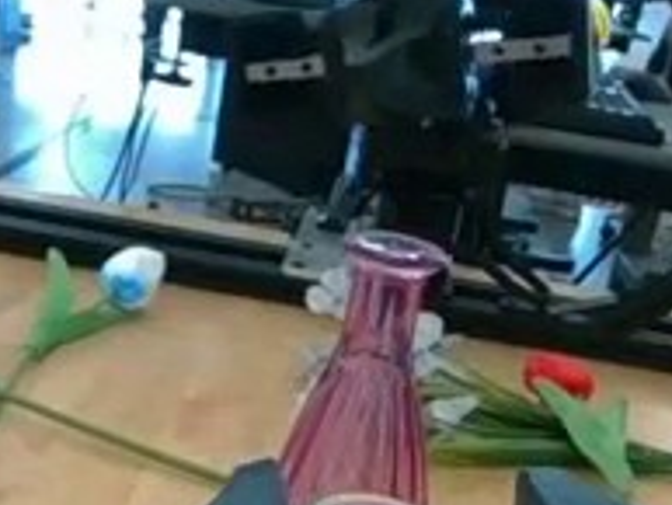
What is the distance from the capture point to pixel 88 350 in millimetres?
649

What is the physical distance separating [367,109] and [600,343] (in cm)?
31.8

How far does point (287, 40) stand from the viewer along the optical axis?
62.8cm

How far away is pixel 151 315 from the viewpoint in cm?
71.9

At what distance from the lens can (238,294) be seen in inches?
31.08

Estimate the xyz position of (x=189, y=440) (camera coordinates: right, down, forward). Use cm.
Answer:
(-7.3, 9.4, 55.6)

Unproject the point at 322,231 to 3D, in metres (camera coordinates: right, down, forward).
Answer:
(-0.011, -0.014, 0.836)

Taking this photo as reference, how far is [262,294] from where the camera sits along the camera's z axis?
792 millimetres

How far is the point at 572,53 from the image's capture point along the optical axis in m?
0.57

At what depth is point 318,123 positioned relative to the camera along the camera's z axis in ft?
2.07

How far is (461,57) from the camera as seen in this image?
0.58 meters

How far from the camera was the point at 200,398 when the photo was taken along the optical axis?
61.0 cm

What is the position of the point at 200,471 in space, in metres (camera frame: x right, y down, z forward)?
(-0.064, 0.104, 0.524)
